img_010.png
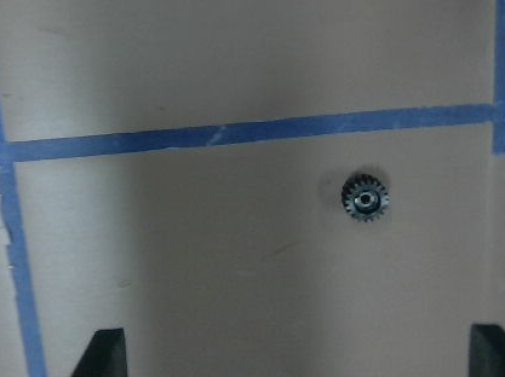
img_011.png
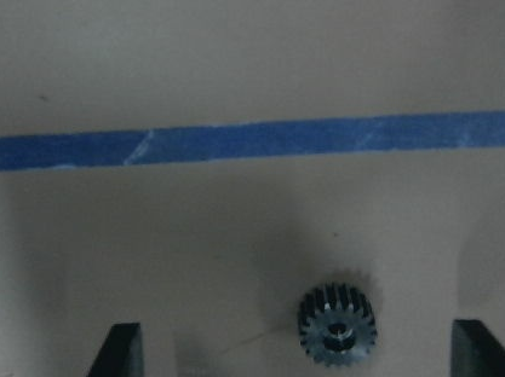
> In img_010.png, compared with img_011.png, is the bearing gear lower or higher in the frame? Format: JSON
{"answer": "higher"}
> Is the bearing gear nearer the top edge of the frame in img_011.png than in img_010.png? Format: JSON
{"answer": "no"}
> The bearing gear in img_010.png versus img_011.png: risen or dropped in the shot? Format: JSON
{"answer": "risen"}
